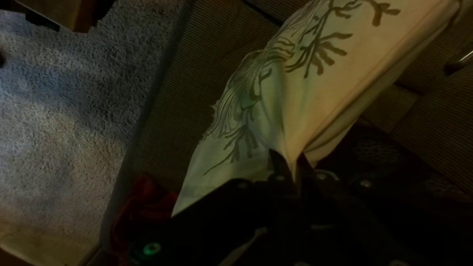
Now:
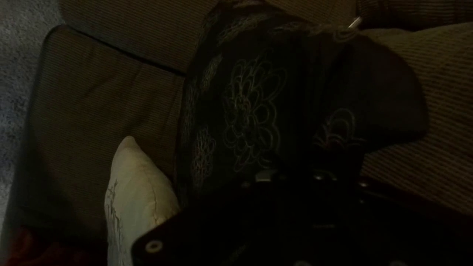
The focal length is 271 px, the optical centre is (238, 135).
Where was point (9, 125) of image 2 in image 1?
[101, 74]
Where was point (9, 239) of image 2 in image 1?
[128, 182]
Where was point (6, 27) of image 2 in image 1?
out of view
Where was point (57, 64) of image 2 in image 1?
[202, 23]
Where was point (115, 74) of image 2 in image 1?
[255, 39]
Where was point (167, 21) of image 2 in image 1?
out of view
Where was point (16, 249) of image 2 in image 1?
[136, 192]
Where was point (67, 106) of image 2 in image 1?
[203, 66]
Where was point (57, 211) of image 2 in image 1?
[176, 163]
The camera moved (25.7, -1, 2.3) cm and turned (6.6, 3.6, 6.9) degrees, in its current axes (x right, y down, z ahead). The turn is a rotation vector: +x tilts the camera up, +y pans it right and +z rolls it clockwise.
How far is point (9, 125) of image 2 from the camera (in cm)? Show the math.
In image 1: (101, 74)
Lens distortion: small
With the camera's turn undone = (101, 74) rotated by (-6.6, -3.6, -6.9) degrees = (77, 123)
Disparity in x = 77 - 9 = 68 px
Pixels from centre = 77 - 238 = -161 px
Depth = (focal length * move right - pixels from centre * move ahead) / disparity = (271 * 25.7 - (-161) * 2.3) / 68 = (6964.7 - (-370.3)) / 68 = 7335 / 68 = 107.9 cm
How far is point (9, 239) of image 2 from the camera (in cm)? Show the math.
In image 1: (128, 182)
Lens distortion: small
With the camera's turn undone = (128, 182) rotated by (-6.6, -3.6, -6.9) degrees = (113, 232)
Disparity in x = 113 - 9 = 104 px
Pixels from centre = 113 - 238 = -125 px
Depth = (focal length * move right - pixels from centre * move ahead) / disparity = (271 * 25.7 - (-125) * 2.3) / 104 = (6964.7 - (-287.5)) / 104 = 7252.2 / 104 = 69.7 cm
